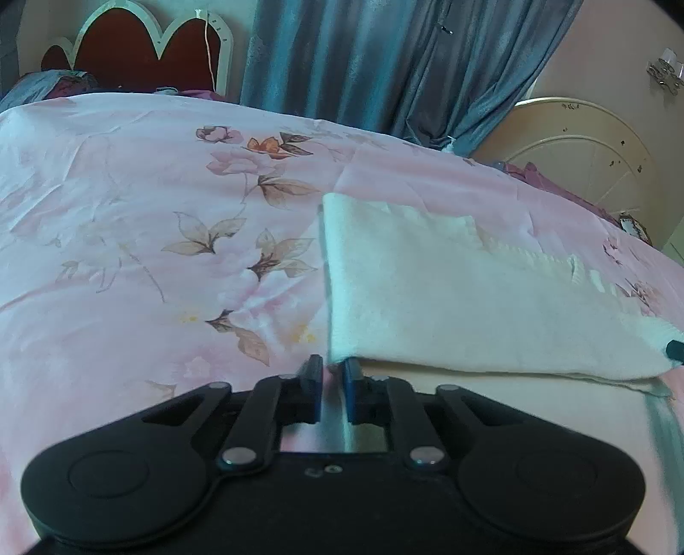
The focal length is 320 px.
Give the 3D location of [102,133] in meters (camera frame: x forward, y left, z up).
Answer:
(0.261, 0.267, 0.181)

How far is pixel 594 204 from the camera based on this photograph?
147.1 centimetres

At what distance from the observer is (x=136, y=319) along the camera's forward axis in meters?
0.15

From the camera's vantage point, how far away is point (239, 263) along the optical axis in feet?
0.64

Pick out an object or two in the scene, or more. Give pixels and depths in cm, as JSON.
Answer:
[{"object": "cream knit garment", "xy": [449, 295], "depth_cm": 21.1}, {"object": "pink floral bedsheet", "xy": [150, 264], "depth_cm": 17.5}, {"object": "red scalloped headboard", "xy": [140, 56], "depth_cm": 106.5}]

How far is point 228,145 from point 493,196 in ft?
1.06

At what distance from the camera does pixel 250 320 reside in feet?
0.55

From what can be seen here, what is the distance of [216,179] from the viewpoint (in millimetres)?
248

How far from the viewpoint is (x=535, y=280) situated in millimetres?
258

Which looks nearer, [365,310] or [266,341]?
[266,341]

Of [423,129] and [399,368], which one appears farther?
[423,129]

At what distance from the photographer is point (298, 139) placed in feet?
1.07

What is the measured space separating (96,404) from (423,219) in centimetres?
27.9

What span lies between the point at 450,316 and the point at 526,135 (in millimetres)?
1655

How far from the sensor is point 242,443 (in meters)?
0.07

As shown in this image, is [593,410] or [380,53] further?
[380,53]

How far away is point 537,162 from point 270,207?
1.75m

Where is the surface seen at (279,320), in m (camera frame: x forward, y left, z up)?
(0.172, 0.030, -0.016)
